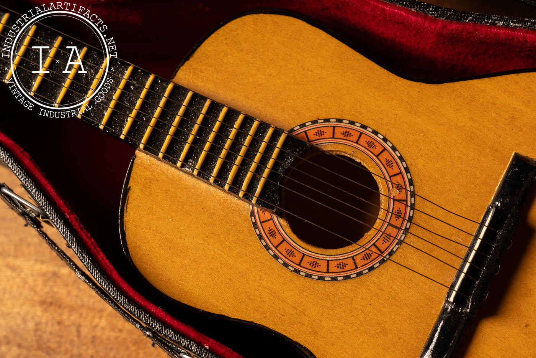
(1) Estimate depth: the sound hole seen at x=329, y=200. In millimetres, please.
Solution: around 113 mm
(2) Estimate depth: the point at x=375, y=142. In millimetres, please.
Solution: around 86 mm
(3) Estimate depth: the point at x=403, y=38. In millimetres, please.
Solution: around 95 mm
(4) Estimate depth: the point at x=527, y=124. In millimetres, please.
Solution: around 84 mm
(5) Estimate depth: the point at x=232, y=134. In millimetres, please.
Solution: around 85 mm
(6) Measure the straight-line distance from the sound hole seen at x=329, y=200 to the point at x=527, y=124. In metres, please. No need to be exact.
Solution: around 0.04 m
